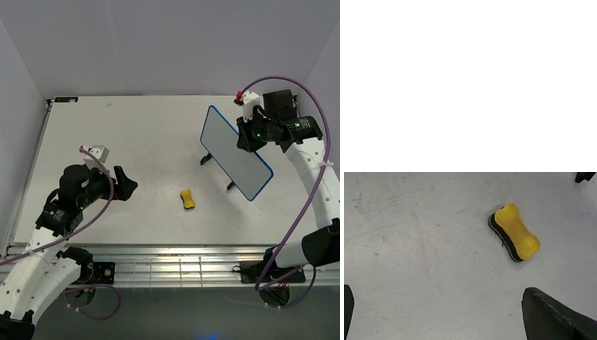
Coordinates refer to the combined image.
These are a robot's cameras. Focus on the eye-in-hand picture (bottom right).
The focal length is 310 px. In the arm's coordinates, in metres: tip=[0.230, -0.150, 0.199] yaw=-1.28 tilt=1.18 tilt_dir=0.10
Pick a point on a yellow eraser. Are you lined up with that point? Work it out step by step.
Yellow eraser: at (516, 232)
Where the gripper would land if it went straight down: (367, 317)
Offset right in the picture ≈ 0.171 m
Offset up in the picture ≈ 0.107 m
Picture right, in the arm's axes = (cos(yaw), sin(yaw)) = (cos(-1.28), sin(-1.28)) = (0.287, -0.958)
Picture up, in the arm's axes = (-sin(yaw), cos(yaw)) = (0.958, 0.287)
Move = offset right * picture right + offset up * picture up = 0.171 * (0.287, -0.958) + 0.107 * (0.958, 0.287) = (0.152, -0.133) m
Goal = tip + move = (0.230, -0.150) + (0.152, -0.133) = (0.382, -0.283) m
Distance to move = sqrt(0.152^2 + (-0.133)^2) = 0.202 m
Lined up (within 0.02 m)? 0.202 >= 0.02, so no
